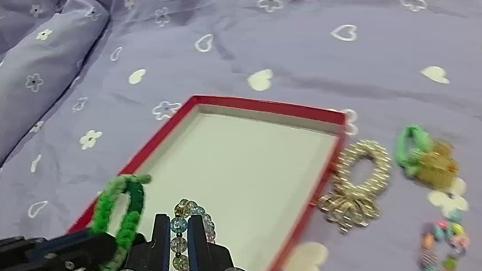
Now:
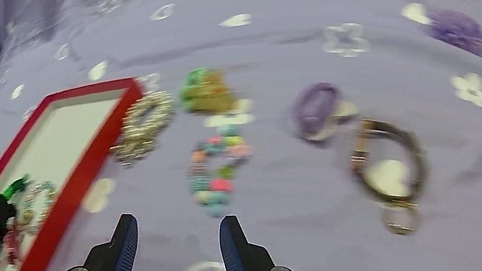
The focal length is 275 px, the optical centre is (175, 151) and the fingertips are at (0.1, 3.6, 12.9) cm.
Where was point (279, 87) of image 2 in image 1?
out of view
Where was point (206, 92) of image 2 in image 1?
[440, 166]
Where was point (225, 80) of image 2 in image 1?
[452, 155]
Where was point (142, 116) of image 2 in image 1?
[353, 167]
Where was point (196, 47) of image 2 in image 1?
[396, 93]
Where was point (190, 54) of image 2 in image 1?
[390, 98]
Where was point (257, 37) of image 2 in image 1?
[457, 103]
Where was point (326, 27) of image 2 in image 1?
out of view
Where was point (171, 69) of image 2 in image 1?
[368, 110]
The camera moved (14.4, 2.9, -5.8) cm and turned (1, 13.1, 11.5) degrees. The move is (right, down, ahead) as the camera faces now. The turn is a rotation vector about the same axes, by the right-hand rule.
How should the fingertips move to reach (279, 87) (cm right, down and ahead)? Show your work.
Match in image 1: out of view, so can't triangulate
Estimated depth: about 23.3 cm
Right of the camera: about 9.5 cm
Down from the camera: about -5.8 cm
Offset = (right, down, depth) - fingertips = (9.5, -5.8, 23.3) - (0.1, 3.6, 12.9) = (9.4, -9.4, 10.4) cm
Between the fingers? no
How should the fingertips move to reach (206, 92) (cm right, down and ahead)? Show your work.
Match in image 1: (440, 166)
Lens distortion: too large to triangulate
Estimated depth: about 24.4 cm
Right of the camera: about 2.8 cm
Down from the camera: about -5.4 cm
Offset = (right, down, depth) - fingertips = (2.8, -5.4, 24.4) - (0.1, 3.6, 12.9) = (2.7, -9.0, 11.5) cm
Between the fingers? no
